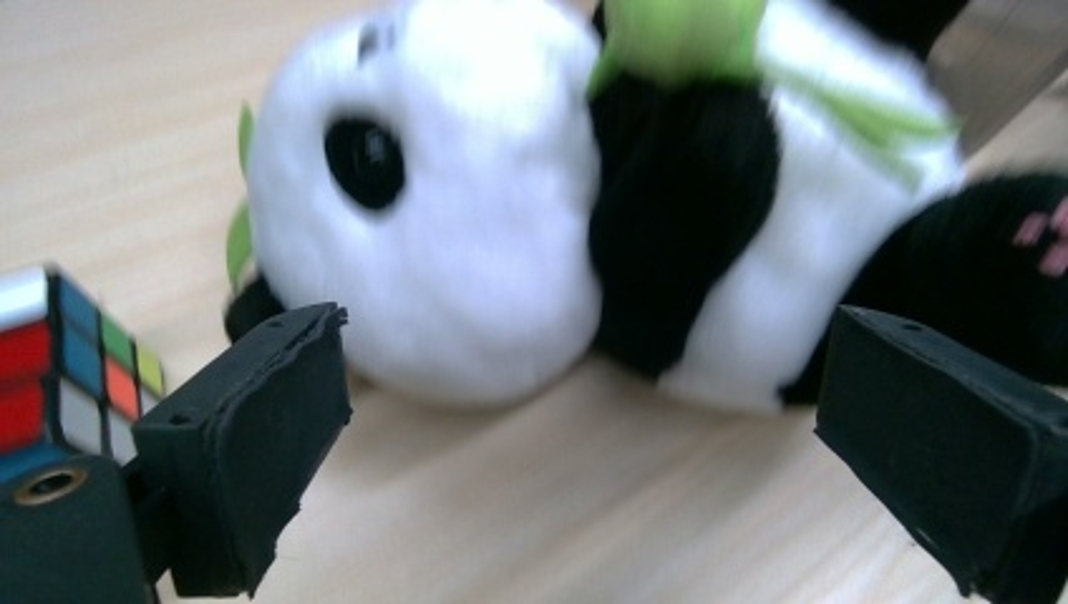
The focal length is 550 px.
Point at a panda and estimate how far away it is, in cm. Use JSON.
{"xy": [424, 164], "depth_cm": 12.6}
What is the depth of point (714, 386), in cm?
15.5
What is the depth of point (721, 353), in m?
0.142
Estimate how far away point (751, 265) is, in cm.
12.9
